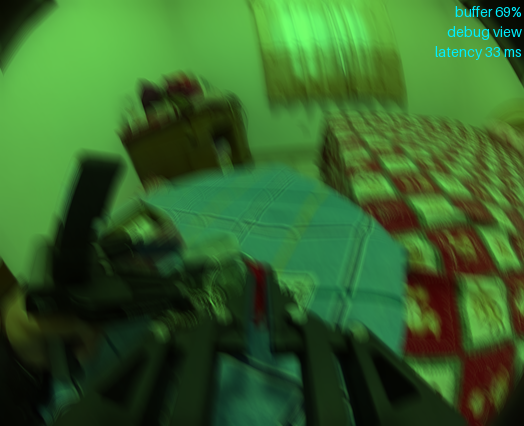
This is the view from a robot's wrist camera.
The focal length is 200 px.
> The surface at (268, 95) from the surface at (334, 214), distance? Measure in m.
Approx. 2.04 m.
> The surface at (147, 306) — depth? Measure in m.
Approx. 0.11 m.
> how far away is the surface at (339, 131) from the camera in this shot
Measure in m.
Approx. 0.72 m.
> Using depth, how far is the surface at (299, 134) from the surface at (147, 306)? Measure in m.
Approx. 2.28 m.
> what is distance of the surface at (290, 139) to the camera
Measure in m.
Approx. 2.12 m.
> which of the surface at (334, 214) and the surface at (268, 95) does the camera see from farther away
The surface at (268, 95).
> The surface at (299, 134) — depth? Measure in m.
Approx. 2.05 m.
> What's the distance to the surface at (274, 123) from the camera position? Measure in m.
Approx. 2.04 m.
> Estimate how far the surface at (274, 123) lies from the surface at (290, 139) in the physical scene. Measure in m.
Approx. 0.26 m.
